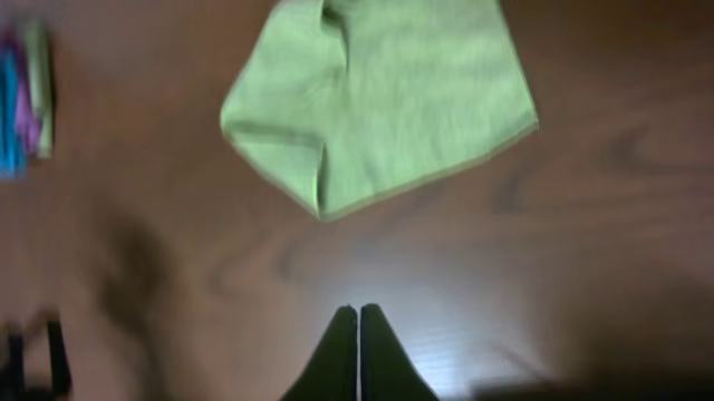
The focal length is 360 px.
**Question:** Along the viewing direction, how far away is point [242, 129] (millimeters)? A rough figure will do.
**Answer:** roughly 396 mm

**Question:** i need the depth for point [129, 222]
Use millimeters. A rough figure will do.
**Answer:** roughly 468 mm

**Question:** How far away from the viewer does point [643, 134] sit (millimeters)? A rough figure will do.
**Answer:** roughly 283 mm

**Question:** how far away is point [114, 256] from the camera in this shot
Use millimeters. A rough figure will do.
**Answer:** roughly 480 mm

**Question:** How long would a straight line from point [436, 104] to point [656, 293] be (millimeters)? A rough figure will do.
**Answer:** roughly 236 mm

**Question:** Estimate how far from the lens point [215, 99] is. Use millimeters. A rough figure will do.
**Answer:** roughly 417 mm

